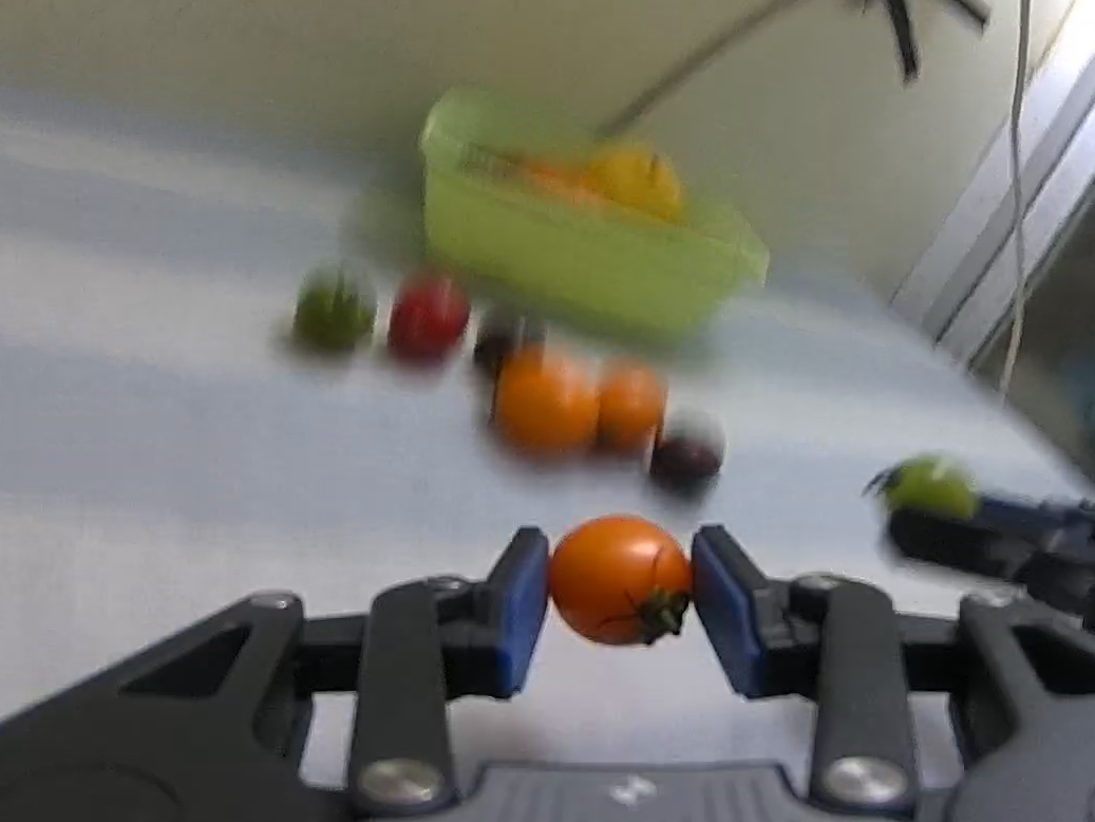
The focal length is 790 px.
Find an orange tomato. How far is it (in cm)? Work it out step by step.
Position in the image: (620, 579)
Edge pixels: (620, 515), (620, 647)
Apparent size = 647 - 515 = 132 px
True size ≈ 2.6 cm
Distance = focal length × true size / apparent size = 790 × 2.6 / 132 = 15.6 cm
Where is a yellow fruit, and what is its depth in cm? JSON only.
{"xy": [636, 172], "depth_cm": 42.9}
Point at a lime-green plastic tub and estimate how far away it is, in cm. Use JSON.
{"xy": [583, 262], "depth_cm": 34.2}
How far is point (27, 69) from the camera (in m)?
0.314
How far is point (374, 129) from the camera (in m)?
0.443
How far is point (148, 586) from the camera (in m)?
0.152
